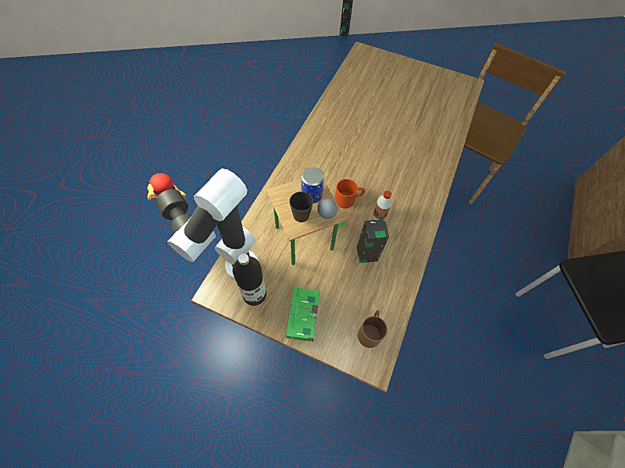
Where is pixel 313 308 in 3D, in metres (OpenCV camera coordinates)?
(0.004, 0.262, 1.268)

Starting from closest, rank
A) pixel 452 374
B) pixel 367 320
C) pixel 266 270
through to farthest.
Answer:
pixel 367 320, pixel 266 270, pixel 452 374

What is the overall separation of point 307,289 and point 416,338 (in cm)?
110.3

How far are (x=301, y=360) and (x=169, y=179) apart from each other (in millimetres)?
1303

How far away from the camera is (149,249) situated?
2.327 metres

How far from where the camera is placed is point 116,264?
7.445ft

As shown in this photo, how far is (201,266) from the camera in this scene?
2.283 meters

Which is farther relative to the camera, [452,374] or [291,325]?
[452,374]

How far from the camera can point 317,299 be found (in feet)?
4.211

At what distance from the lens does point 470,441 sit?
186.5 cm

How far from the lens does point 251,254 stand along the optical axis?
1362mm

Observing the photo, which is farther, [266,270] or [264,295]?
[266,270]

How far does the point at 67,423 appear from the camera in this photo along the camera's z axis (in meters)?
1.840

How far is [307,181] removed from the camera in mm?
1143

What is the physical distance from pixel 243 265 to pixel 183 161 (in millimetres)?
1894

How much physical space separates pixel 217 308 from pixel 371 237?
0.601 meters

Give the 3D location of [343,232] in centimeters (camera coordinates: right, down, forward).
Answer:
(12.5, -0.8, 146.5)

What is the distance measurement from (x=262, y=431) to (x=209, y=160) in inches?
72.99

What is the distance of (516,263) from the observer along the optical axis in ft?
7.790

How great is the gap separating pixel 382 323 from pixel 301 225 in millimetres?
423

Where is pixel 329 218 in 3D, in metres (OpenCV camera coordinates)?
(0.055, -0.052, 1.175)

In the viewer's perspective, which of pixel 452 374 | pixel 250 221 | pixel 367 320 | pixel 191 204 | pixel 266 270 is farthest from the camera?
pixel 191 204

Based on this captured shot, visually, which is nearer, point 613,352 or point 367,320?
point 367,320
